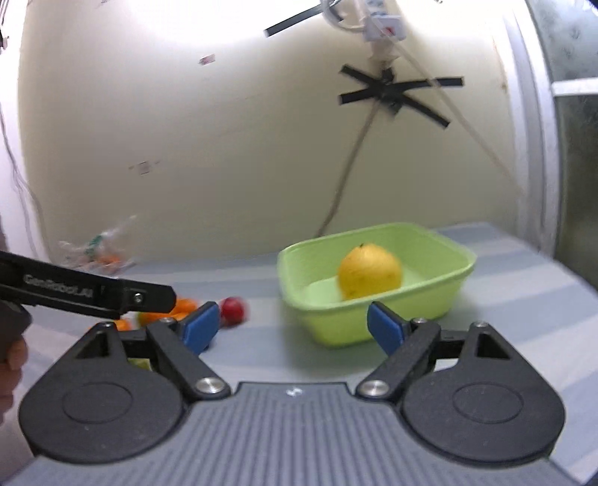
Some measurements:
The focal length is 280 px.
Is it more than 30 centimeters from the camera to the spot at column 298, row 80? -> Yep.
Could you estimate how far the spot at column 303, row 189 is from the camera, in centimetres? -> Close to 48 centimeters.
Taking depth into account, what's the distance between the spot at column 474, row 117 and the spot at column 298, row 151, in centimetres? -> approx 32 centimeters
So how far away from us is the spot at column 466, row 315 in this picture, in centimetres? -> Around 21 centimeters.
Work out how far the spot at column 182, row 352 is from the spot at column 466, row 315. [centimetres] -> Somewhere around 24 centimeters.
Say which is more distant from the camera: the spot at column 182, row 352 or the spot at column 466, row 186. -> I think the spot at column 466, row 186.
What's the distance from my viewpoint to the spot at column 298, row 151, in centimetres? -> 46 centimeters.
